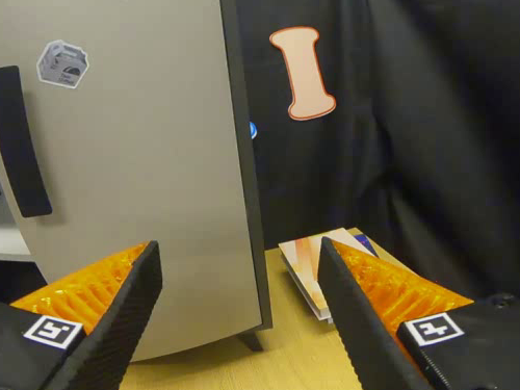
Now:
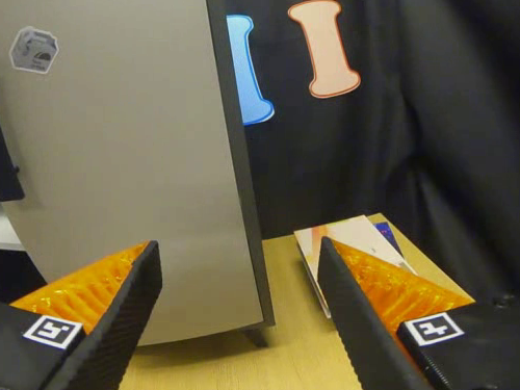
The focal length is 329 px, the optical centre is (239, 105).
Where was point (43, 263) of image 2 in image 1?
[48, 274]
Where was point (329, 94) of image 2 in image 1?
[306, 116]
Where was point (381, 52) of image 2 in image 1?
[355, 77]
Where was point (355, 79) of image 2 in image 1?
[330, 103]
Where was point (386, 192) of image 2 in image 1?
[359, 209]
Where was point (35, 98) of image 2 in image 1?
[62, 111]
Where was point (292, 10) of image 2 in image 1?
[274, 37]
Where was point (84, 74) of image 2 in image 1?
[111, 88]
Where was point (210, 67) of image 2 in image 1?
[226, 86]
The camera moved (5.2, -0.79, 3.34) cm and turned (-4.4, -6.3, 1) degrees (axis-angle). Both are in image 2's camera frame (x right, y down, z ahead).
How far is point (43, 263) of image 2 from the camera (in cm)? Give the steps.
Same point in image 1: (48, 274)
Lens distortion: too large to triangulate
Depth by eye ≈ 30.6 cm
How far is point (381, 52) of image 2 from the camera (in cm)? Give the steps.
Same point in image 1: (355, 77)
Lens distortion: too large to triangulate
Depth by eye ≈ 96.7 cm
